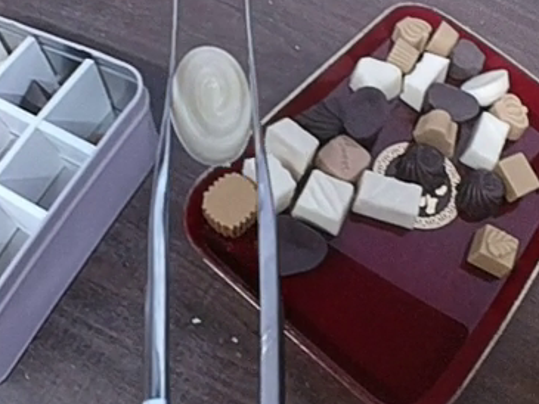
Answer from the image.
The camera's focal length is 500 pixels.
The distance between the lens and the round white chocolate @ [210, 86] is 0.144 m.
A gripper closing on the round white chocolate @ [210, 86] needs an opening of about 0.022 m.
